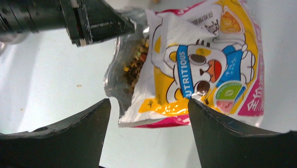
**Question:** depth from camera for the surface at (199, 103)
[inches]
**Answer:** Roughly 5.1 inches from the viewpoint.

**Question:** Which one is less deep in the scene, the bag located at (210, 66) or the surface at (76, 156)?
**Answer:** The closer one is the surface at (76, 156).

**Question:** Estimate depth: the surface at (85, 102). [inches]
**Answer:** Estimated at 16.6 inches.

